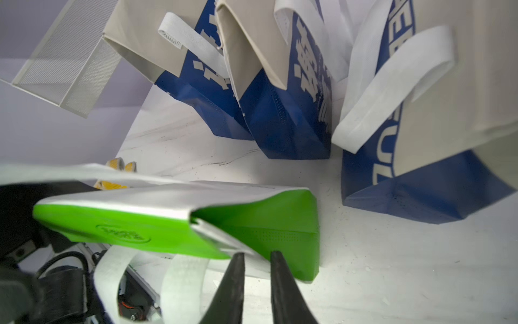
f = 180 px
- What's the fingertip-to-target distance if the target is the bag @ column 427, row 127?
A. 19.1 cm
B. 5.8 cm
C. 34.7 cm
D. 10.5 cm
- D
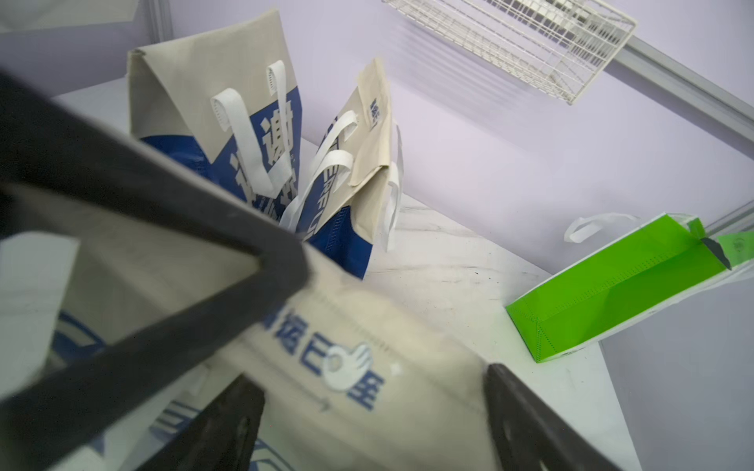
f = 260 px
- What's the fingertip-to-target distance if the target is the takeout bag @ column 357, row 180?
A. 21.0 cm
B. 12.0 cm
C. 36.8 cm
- B
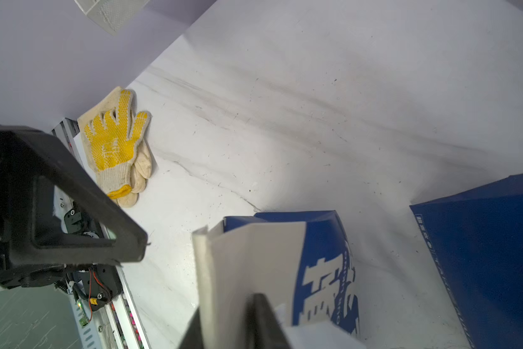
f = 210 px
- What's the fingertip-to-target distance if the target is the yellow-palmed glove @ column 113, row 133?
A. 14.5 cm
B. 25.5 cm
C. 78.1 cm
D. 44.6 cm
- D
